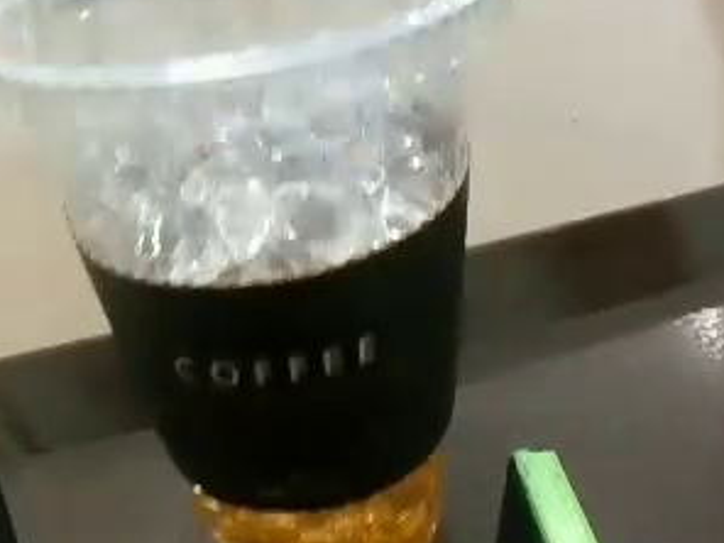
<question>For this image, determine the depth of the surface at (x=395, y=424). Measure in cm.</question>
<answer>~15.9 centimetres</answer>
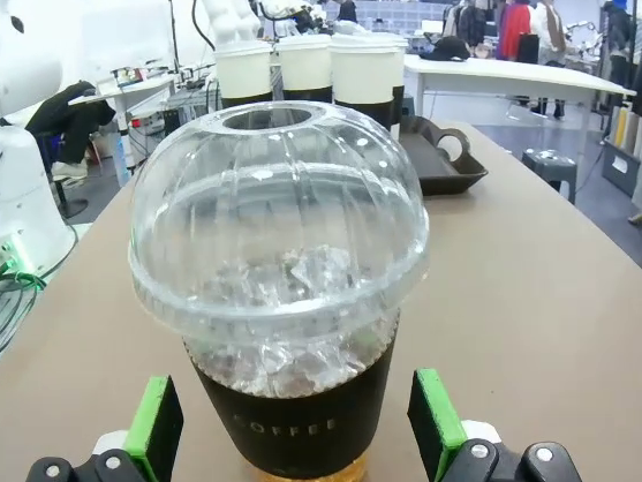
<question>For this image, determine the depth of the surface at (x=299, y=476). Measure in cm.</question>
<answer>~14.3 centimetres</answer>
